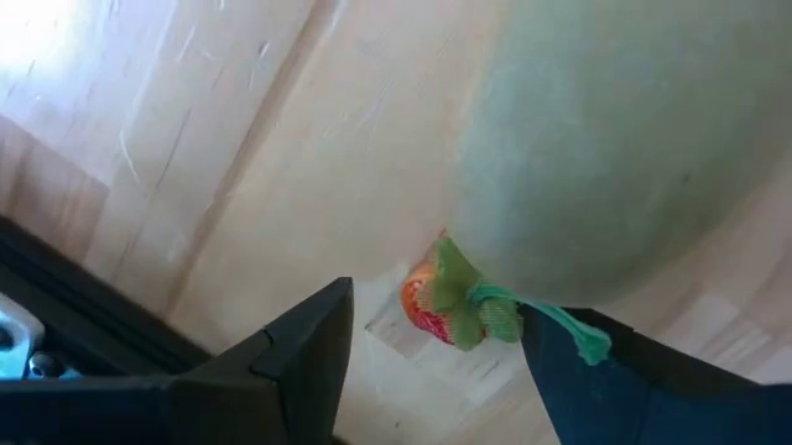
Straight-line range from the fingertips to the green calyx at (436, 303): 1 centimeter.
